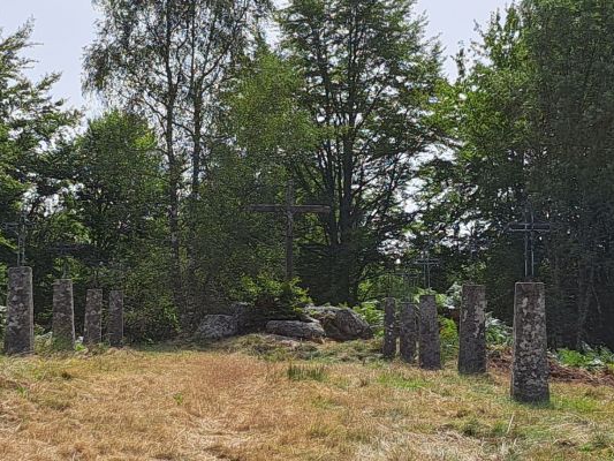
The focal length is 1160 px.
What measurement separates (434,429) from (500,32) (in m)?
29.6

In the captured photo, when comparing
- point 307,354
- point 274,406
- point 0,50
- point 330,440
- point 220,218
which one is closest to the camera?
point 330,440

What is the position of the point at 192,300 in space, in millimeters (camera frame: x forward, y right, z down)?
(28346, -2828, 1710)

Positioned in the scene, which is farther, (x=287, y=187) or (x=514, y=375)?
(x=287, y=187)

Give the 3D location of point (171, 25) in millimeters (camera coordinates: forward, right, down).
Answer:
(30534, -3628, -5417)

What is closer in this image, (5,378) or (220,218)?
(5,378)

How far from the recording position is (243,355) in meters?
21.9

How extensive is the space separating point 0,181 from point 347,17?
41.6 ft

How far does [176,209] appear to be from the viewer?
30020 millimetres

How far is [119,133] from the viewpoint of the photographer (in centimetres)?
3164

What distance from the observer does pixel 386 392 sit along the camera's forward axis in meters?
12.8

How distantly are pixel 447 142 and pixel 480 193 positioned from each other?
4.69 m

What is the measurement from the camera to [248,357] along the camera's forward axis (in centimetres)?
2089

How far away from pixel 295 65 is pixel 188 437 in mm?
28219

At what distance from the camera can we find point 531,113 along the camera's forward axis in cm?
3253

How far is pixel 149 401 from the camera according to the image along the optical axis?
1102cm

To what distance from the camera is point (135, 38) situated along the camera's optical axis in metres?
30.4

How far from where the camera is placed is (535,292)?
13.7 metres

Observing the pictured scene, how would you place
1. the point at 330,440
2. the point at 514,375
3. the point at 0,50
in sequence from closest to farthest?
1. the point at 330,440
2. the point at 514,375
3. the point at 0,50

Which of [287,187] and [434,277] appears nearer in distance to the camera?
[287,187]

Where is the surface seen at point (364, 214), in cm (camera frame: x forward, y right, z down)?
(4126, 197, -55)

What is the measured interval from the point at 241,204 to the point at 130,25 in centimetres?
563

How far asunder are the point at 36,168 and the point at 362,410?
30.2 meters
